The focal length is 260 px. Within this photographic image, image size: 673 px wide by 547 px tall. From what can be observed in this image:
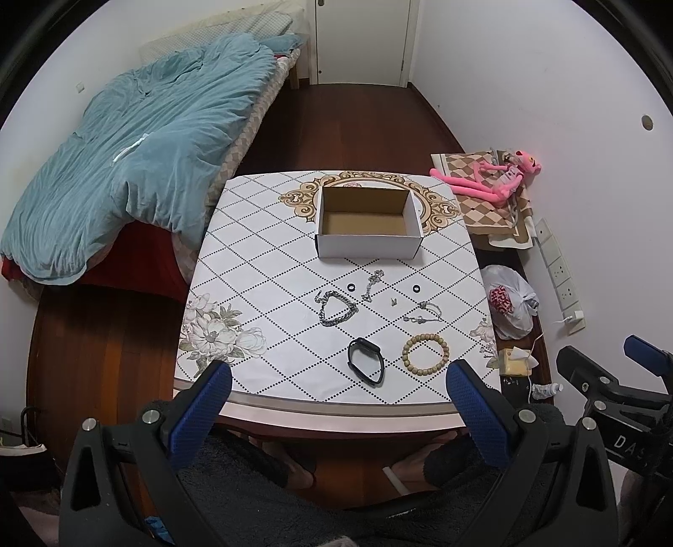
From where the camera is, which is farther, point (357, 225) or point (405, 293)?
point (357, 225)

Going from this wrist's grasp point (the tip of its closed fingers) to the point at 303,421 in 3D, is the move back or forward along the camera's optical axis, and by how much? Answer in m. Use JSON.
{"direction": "forward", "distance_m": 0.213}

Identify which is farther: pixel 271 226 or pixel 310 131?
pixel 310 131

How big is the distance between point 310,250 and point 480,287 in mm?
338

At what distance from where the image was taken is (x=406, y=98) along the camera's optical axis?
178.9 cm

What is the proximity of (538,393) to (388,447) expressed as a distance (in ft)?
1.907

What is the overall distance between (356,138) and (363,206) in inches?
45.66

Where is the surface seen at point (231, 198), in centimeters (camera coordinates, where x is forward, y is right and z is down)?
(54.5, -25.1, -20.5)

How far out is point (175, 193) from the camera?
16.78 inches

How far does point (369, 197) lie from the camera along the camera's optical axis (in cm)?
48.6

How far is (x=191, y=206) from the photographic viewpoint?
0.454 meters

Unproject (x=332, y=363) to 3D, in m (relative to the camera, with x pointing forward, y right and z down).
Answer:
(0.386, -0.010, 0.119)

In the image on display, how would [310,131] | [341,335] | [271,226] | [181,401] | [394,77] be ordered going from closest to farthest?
[181,401]
[341,335]
[271,226]
[310,131]
[394,77]

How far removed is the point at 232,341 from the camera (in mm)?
396

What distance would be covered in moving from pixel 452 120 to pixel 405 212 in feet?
4.580

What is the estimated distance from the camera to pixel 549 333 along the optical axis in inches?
28.28

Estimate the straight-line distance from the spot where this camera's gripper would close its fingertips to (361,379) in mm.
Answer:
269

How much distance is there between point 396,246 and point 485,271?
0.646 meters

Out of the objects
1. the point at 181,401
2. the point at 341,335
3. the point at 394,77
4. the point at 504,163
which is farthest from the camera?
the point at 394,77

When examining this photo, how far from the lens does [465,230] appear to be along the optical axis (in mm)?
511

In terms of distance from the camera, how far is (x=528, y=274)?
33.65 inches

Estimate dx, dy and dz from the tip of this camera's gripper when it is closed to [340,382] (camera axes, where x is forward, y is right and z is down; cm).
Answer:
(24.2, 0.3, 11.1)

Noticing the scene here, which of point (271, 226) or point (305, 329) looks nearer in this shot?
point (305, 329)

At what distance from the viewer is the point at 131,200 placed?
1.263ft

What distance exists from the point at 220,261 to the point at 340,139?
50.26 inches

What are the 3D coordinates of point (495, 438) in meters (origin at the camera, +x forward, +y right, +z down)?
(0.063, 0.052, 0.051)

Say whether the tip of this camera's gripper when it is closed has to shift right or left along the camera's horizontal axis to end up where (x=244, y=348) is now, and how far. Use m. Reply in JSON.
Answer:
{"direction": "left", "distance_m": 0.152}
